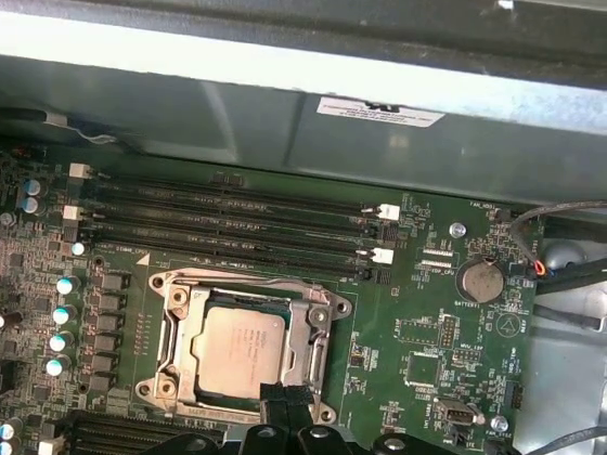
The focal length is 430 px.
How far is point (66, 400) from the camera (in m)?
0.23
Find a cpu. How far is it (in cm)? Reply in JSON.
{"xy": [242, 348], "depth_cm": 21.5}
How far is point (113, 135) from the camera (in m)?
0.20
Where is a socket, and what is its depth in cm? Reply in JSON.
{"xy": [172, 332], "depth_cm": 21.8}
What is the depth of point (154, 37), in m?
0.07
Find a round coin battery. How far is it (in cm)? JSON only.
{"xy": [479, 282], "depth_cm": 21.4}
